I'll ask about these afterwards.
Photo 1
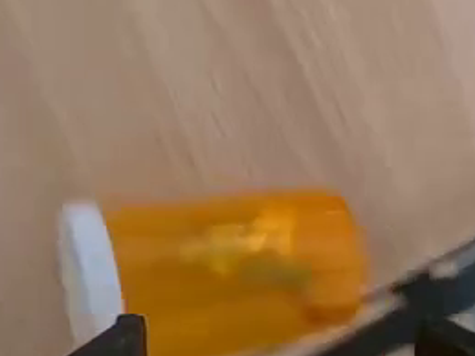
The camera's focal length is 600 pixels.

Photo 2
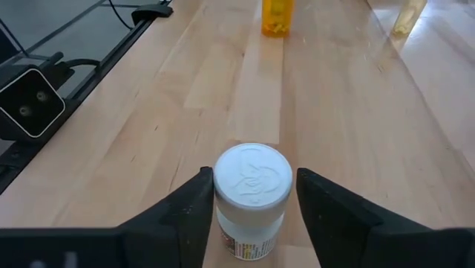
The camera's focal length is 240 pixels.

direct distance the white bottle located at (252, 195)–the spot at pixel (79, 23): 2860 mm
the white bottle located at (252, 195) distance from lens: 88 mm
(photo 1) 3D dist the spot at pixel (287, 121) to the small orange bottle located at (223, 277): 58 mm
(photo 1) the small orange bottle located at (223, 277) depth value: 142 mm
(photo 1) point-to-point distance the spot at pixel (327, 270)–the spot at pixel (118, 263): 51 mm
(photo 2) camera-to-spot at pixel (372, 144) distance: 196 mm
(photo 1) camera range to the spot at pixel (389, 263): 188 mm
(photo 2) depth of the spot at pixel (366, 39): 314 mm
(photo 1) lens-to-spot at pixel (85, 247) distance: 135 mm
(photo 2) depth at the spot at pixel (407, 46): 301 mm
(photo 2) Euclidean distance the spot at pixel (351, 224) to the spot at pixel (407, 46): 328 mm
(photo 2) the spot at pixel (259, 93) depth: 243 mm
